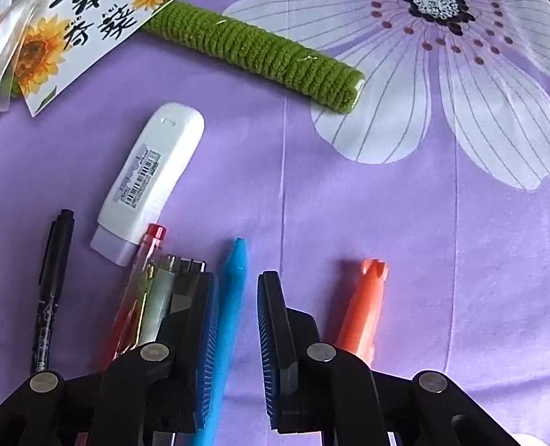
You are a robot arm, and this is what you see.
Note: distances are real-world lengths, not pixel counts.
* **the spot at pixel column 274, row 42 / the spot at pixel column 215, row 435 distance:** 17.6 centimeters
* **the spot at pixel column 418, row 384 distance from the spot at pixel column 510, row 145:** 14.0 centimeters
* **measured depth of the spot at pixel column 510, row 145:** 15.4 centimeters
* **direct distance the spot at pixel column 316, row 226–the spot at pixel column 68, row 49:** 16.8 centimeters
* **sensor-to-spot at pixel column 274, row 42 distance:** 15.5 centimeters
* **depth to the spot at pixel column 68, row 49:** 16.7 centimeters
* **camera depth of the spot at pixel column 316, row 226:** 15.3 centimeters
